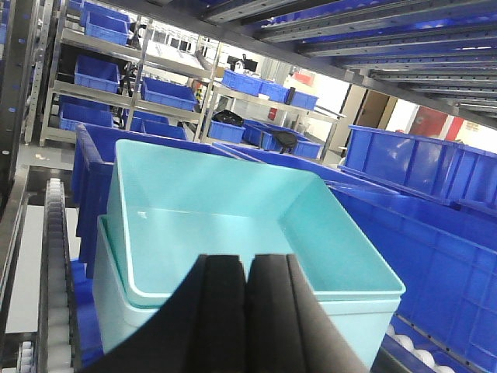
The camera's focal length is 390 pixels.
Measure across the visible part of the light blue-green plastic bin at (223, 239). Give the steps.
Physical size ≈ 35.1 cm
Edge pixels: (107, 211), (402, 284)
Size in pixels = √((402 - 107)² + (284 - 211)²) = 304 px
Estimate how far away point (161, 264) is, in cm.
47.4
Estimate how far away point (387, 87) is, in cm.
123.6
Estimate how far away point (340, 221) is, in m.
0.56
